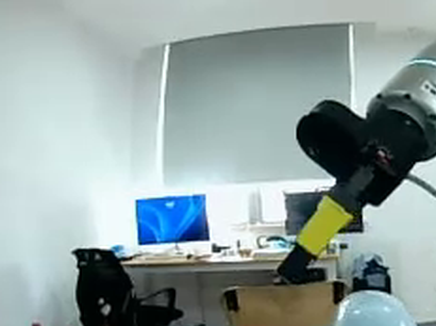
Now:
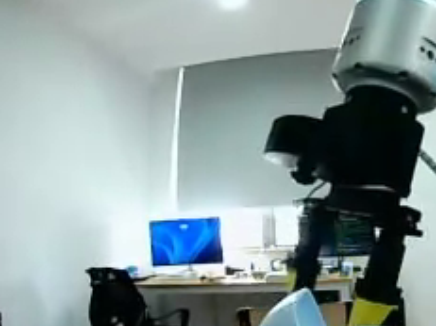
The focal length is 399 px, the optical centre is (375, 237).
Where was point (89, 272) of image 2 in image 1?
[75, 253]
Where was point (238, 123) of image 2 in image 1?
[225, 99]
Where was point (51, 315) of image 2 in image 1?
[38, 297]
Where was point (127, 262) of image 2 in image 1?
[113, 241]
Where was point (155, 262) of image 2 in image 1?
[141, 241]
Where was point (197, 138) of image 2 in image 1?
[183, 115]
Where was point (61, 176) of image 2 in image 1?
[46, 157]
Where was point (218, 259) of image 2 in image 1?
[204, 236]
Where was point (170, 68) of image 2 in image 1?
[156, 45]
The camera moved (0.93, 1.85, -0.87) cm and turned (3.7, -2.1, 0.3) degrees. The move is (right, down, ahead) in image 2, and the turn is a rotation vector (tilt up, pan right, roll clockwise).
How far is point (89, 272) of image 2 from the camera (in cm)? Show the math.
Same point in image 1: (75, 253)
Lens distortion: too large to triangulate
Estimated depth ≈ 172.6 cm
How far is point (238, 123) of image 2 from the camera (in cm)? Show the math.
Same point in image 1: (225, 99)
Lens distortion: too large to triangulate
Estimated depth ≈ 272.4 cm
